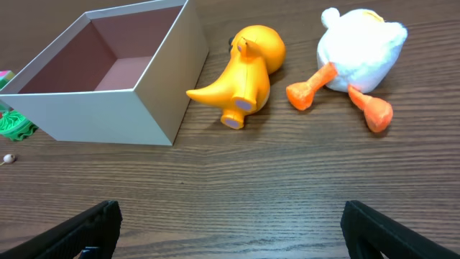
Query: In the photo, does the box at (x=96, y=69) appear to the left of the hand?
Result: yes
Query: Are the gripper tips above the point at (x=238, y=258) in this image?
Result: yes
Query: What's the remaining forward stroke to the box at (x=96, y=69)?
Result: ~12.8 inches
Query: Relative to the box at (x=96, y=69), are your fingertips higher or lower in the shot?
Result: lower
